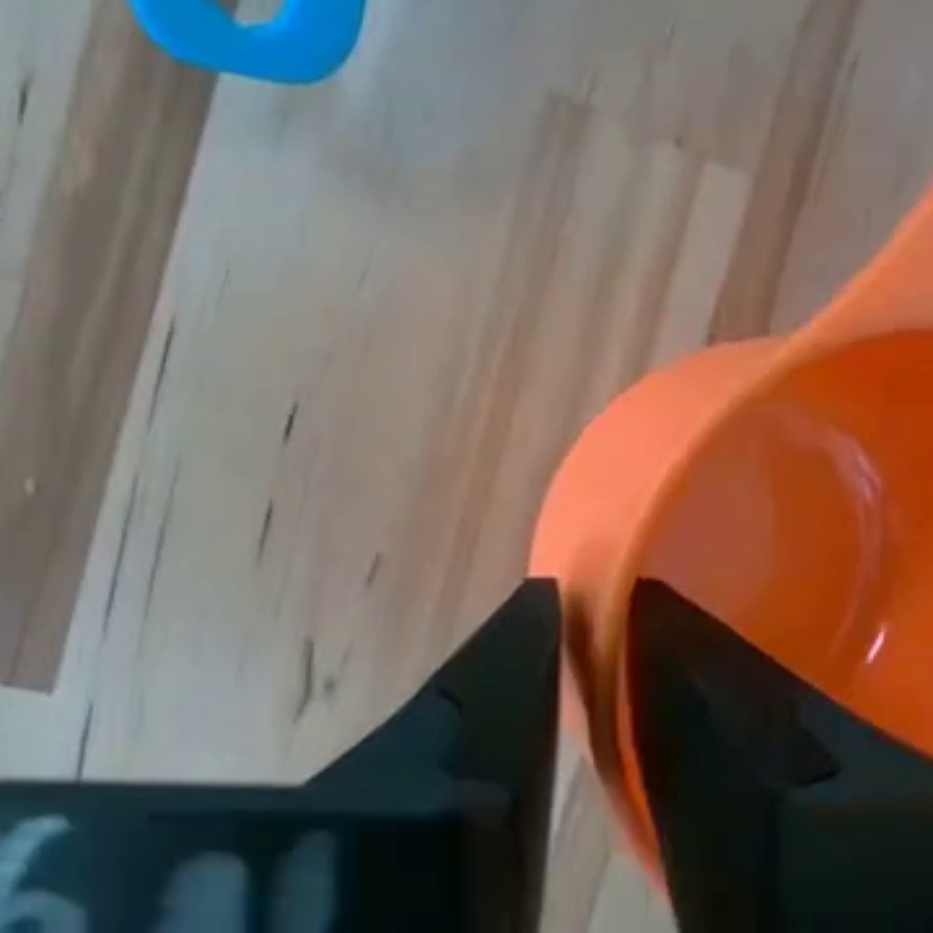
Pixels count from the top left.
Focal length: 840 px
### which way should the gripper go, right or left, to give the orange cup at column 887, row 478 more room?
left

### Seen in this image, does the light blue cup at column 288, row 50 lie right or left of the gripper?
left

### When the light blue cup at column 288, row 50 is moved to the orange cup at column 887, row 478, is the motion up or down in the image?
down

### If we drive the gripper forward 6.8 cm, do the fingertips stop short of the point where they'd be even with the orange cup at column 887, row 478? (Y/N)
N

